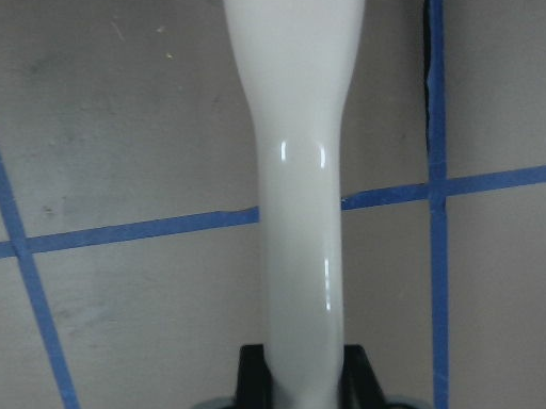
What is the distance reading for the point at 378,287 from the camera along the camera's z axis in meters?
0.295

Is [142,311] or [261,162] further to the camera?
[142,311]

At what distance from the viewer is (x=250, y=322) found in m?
0.301

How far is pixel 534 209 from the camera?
0.281 meters

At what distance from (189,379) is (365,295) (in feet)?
0.406

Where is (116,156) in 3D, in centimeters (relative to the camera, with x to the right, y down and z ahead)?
(-8.4, -2.6, 26.4)

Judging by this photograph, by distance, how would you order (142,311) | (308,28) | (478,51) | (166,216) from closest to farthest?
(308,28), (478,51), (166,216), (142,311)

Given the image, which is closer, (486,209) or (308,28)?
(308,28)

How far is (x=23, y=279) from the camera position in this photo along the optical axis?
0.287m

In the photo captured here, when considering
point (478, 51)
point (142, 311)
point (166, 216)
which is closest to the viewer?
point (478, 51)

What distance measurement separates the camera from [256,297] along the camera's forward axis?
296 millimetres

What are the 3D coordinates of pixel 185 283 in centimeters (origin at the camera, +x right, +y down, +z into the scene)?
(-5.2, 4.7, 29.1)

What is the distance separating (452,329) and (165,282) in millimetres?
177

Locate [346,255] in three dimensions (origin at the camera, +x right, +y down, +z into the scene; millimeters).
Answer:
(42, 29, 288)

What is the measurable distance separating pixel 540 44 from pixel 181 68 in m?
0.181

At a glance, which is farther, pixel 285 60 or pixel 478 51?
pixel 478 51

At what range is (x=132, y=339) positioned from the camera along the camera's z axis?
0.304 meters

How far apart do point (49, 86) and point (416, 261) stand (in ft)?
0.730

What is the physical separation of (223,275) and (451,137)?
0.487 feet

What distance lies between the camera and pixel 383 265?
29.1 centimetres

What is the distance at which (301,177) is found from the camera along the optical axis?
0.437 feet

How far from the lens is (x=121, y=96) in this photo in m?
0.253
